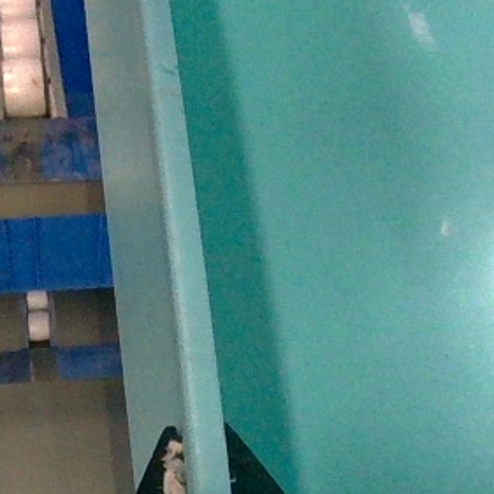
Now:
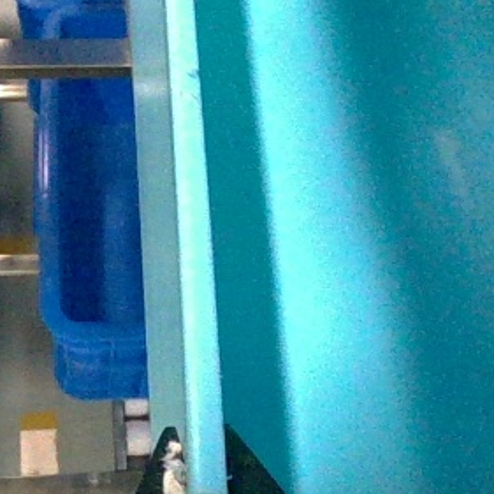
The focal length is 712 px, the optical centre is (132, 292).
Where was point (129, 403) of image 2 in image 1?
[30, 296]
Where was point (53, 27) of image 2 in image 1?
out of view
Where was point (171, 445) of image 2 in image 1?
on the gripper
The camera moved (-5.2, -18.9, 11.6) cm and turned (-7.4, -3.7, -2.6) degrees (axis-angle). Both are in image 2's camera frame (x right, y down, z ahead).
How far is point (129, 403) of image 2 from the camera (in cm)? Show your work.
In image 1: (30, 296)
Lens distortion: small
With the camera's turn undone = (30, 296) rotated by (7.4, 3.7, 2.6) degrees = (78, 200)
Shift in y = 200 − 403 = -203 px
Pixels from centre = 200 − 292 = -92 px
Depth = (focal length × move down − pixels from centre × move ahead) / shift = (712 × (-18.9) − (-92) × 11.6) / (-203) = (-13456.8 − (-1067.2)) / (-203) = -12389.6 / (-203) = 61.0 cm
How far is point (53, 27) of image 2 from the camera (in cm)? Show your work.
In image 1: out of view, so can't triangulate
Depth ≈ 61.0 cm
